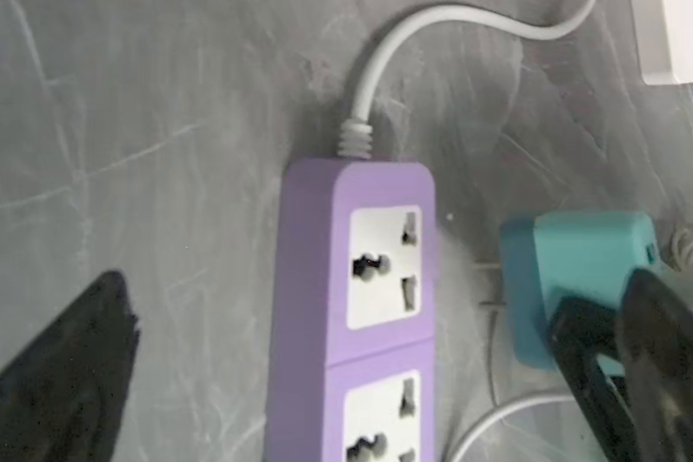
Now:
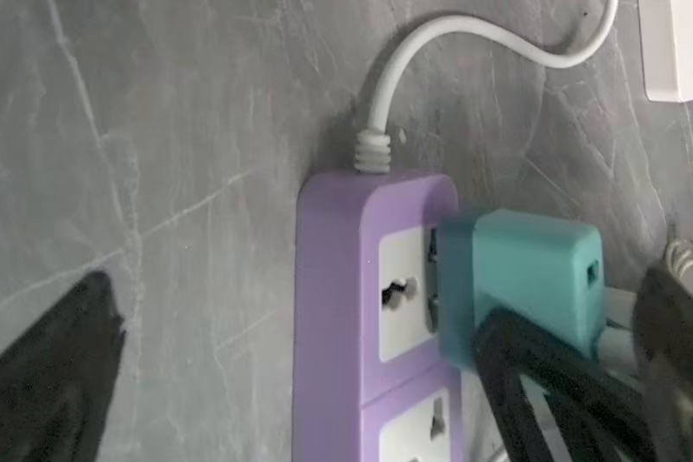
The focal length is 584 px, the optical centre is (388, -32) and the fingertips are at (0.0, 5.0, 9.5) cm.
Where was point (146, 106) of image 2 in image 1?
[94, 56]
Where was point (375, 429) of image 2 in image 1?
[341, 391]
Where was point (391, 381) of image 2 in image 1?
[361, 349]
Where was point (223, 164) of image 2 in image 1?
[172, 115]
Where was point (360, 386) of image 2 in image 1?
[327, 348]
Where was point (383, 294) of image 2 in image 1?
[353, 264]
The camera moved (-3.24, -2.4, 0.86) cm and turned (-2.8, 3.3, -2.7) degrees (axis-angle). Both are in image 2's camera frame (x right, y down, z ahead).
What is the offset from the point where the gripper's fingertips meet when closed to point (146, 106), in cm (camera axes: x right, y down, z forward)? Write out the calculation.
Same point in image 1: (94, 56)
Lens distortion: small
Without the rotation = (94, 56) rotated by (2.8, -3.3, 2.7) degrees = (49, 14)
Parallax in x = 49 − 146 = -97 px
Pixels from centre = 49 − 388 = -339 px
Depth = (focal length × move right − pixels from centre × move ahead) / parallax = (584 × (-3.24) − (-339) × 0.86) / (-97) = (-1892.16 − (-291.54)) / (-97) = -1600.62 / (-97) = 16.5 cm
Right of the camera ≈ -6.8 cm
Down from the camera ≈ 3.6 cm
From the fingertips = (right, down, depth) − fingertips = (-6.8, 3.6, 16.5) − (0.0, 5.0, 9.5) = (-6.8, -1.4, 7.0) cm
Would closing now pinch that exact spot? no
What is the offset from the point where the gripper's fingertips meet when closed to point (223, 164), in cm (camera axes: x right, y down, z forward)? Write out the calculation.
Same point in image 1: (172, 115)
Lens distortion: small
Without the rotation = (172, 115) rotated by (2.8, -3.3, 2.7) degrees = (129, 77)
Parallax in x = 129 − 223 = -94 px
Pixels from centre = 129 − 388 = -259 px
Depth = (focal length × move right − pixels from centre × move ahead) / parallax = (584 × (-3.24) − (-259) × 0.86) / (-94) = (-1892.16 − (-222.74)) / (-94) = -1669.42 / (-94) = 17.8 cm
Right of the camera ≈ -5.0 cm
Down from the camera ≈ 5.6 cm
From the fingertips = (right, down, depth) − fingertips = (-5.0, 5.6, 17.8) − (0.0, 5.0, 9.5) = (-5.0, 0.6, 8.3) cm
Would closing now pinch that exact spot? no
